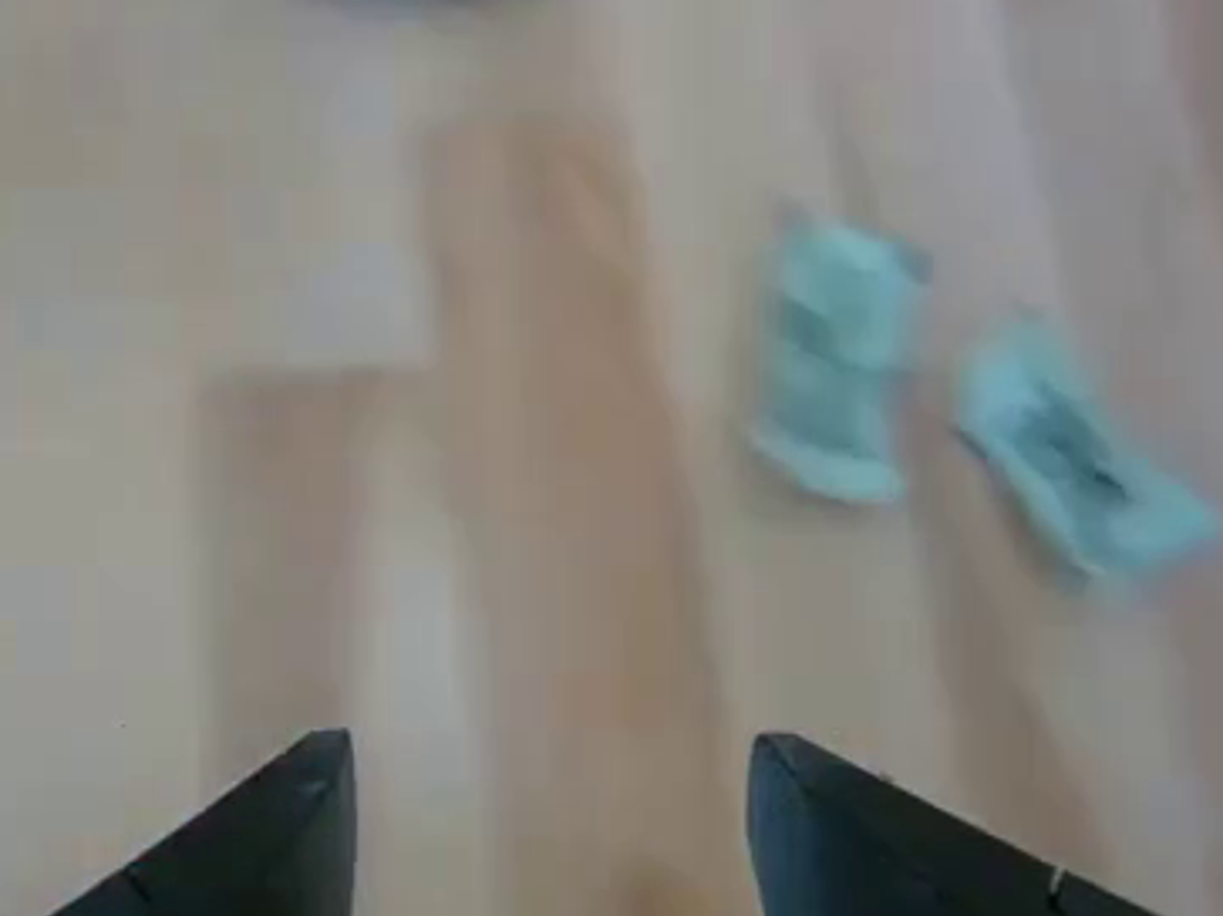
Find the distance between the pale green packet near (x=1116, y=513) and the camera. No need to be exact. Roughly 21 cm.
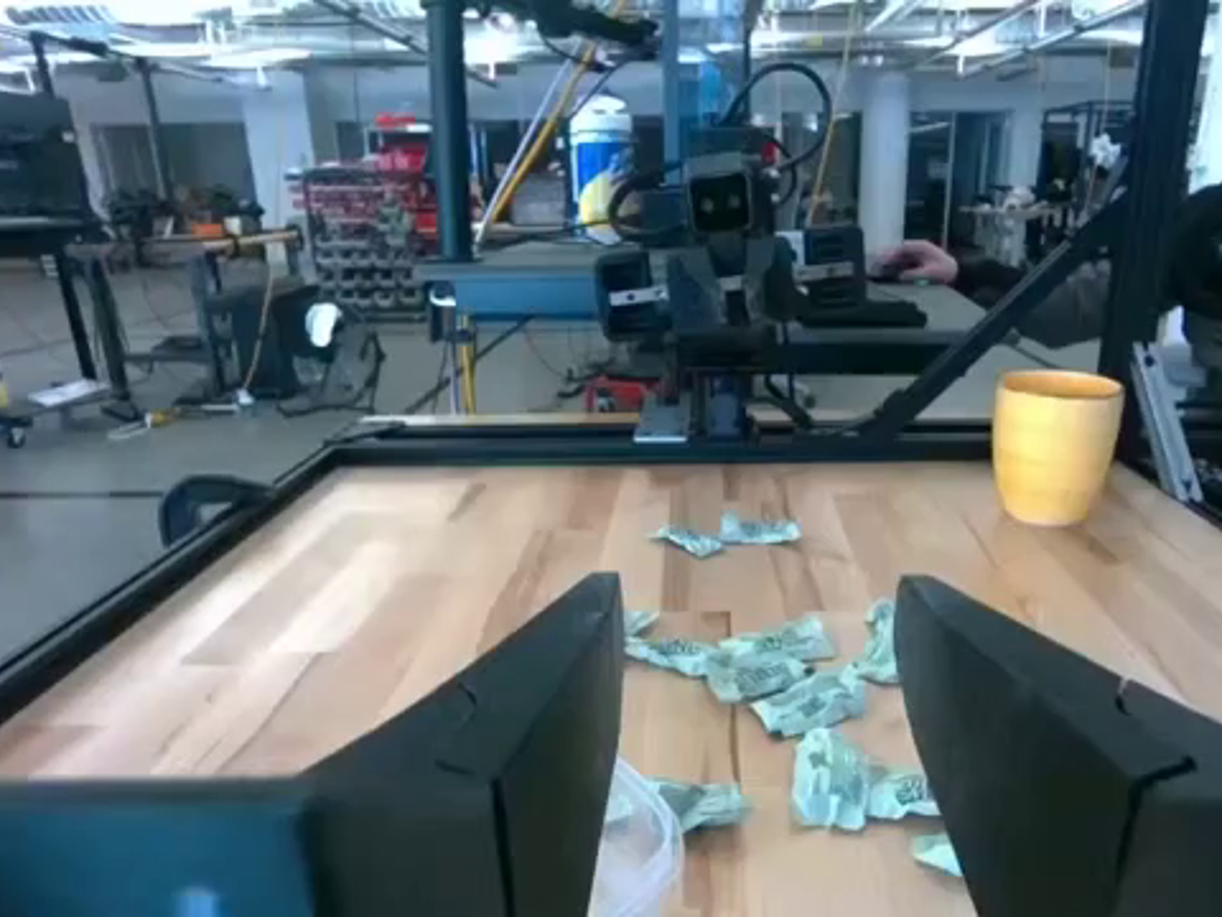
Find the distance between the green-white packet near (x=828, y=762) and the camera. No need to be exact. Roughly 30 cm.
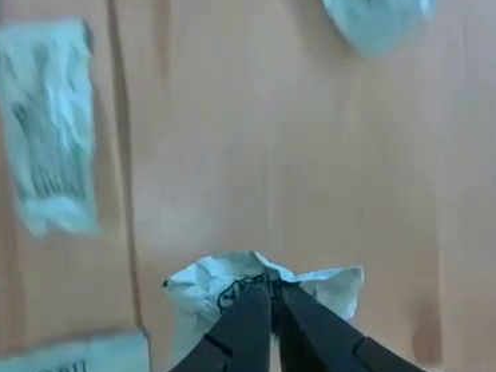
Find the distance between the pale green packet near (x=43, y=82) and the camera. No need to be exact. Roughly 11 cm.
